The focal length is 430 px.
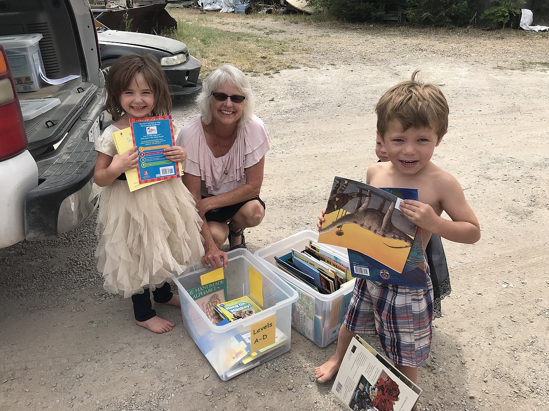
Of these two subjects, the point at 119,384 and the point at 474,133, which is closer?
the point at 119,384

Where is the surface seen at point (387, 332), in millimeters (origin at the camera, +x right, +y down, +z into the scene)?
(496, 555, 1896)

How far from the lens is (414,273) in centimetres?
174

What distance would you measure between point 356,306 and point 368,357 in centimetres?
22

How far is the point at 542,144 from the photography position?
5.07 m

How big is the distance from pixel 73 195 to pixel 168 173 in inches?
18.5

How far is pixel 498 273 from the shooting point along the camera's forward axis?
2.95 m

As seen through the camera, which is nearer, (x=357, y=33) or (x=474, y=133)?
(x=474, y=133)

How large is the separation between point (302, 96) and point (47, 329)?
5351mm

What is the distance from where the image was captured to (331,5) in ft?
55.4

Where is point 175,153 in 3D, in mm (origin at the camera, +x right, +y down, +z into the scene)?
(-500, -262, 2180)

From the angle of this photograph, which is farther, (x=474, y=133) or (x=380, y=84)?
(x=380, y=84)

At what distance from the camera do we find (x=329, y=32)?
14.2m

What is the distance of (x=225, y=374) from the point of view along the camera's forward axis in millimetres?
2162

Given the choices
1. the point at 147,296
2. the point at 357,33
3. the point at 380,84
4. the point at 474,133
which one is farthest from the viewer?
the point at 357,33

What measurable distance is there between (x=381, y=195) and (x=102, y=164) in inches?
52.4

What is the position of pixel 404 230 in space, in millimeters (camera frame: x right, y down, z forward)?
(505, 96, 1678)

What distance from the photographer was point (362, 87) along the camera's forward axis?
743 cm

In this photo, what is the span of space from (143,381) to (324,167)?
292 cm

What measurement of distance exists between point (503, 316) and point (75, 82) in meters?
3.55

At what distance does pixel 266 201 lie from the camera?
12.7 feet

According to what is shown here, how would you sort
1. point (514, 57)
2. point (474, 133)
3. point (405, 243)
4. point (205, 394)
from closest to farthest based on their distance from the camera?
point (405, 243) < point (205, 394) < point (474, 133) < point (514, 57)

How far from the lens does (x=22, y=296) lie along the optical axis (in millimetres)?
2744
